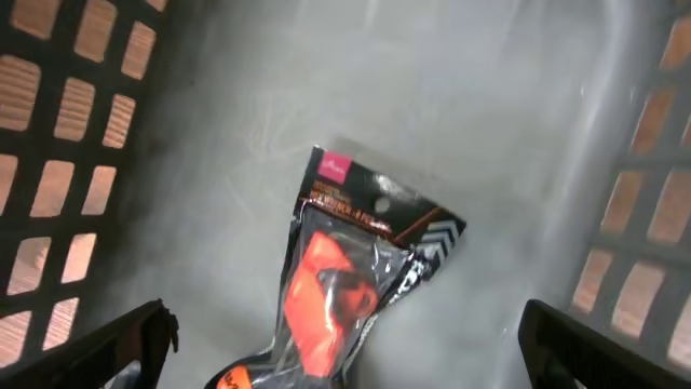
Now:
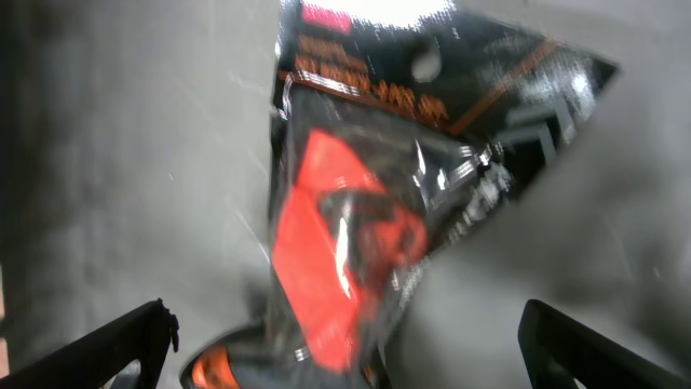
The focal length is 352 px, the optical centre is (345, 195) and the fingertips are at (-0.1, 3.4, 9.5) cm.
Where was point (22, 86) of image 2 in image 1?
[126, 183]
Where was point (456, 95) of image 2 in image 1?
[397, 222]
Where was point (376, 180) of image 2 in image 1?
[350, 265]
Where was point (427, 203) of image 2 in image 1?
[377, 280]
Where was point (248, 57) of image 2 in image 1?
[279, 184]
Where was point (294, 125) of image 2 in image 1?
[304, 228]
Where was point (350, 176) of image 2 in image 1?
[335, 261]
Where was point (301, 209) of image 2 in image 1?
[305, 277]
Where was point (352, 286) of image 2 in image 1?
[333, 326]
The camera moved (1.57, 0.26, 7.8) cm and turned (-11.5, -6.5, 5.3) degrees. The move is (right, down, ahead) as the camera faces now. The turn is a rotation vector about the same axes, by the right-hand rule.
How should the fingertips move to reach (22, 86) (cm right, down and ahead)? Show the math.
Same point in image 1: (126, 183)
Lens distortion: small
With the camera's turn undone = (126, 183) rotated by (11.5, 6.5, -5.3) degrees = (171, 132)
Shift in x = 171 - 22 = 149 px
Pixels from centre = 171 - 345 = -174 px
Depth = (focal length * move right - pixels from centre * move ahead) / shift = (352 * 1.57 - (-174) * 7.8) / 149 = (552.64 - (-1357.2)) / 149 = 1909.84 / 149 = 12.8 cm
Right of the camera: about -11.9 cm
Down from the camera: about -4.0 cm
Offset = (right, down, depth) - fingertips = (-11.9, -4.0, 12.8) - (-0.1, 3.4, 9.5) = (-11.8, -7.4, 3.3) cm
Between the fingers? no
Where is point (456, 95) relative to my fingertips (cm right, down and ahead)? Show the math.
Same point in image 1: (397, 222)
Lens distortion: small
With the camera's turn undone = (397, 222) rotated by (11.5, 6.5, -5.3) degrees = (438, 144)
Shift in y = 144 - 95 = 49 px
Pixels from centre = 144 - 195 = -51 px
Depth = (focal length * move down - pixels from centre * move ahead) / shift = (352 * 0.26 - (-51) * 7.8) / 49 = (91.52 - (-397.8)) / 49 = 489.32 / 49 = 10.0 cm
Right of the camera = (x - centre x) * depth / focal length = (456 - 345) * 10.0 / 352 = 3.2 cm
Down from the camera = (y - centre y) * depth / focal length = (95 - 195) * 10.0 / 352 = -2.8 cm
Offset = (right, down, depth) - fingertips = (3.2, -2.8, 10.0) - (-0.1, 3.4, 9.5) = (3.3, -6.2, 0.5) cm
Between the fingers? no
